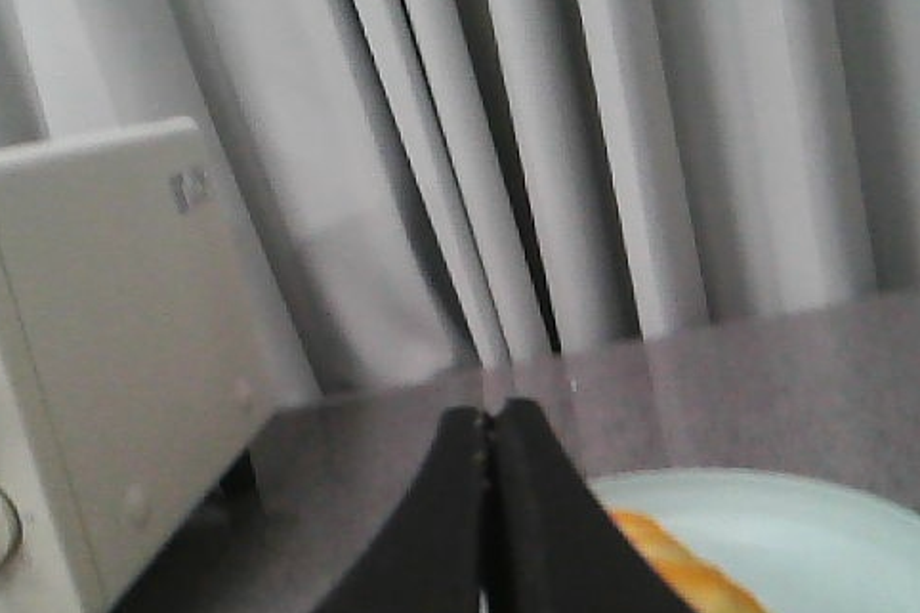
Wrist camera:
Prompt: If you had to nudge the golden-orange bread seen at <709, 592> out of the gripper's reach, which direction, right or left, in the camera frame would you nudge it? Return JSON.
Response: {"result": "right"}

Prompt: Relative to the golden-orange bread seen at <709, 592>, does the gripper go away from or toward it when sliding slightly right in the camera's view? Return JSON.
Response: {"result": "toward"}

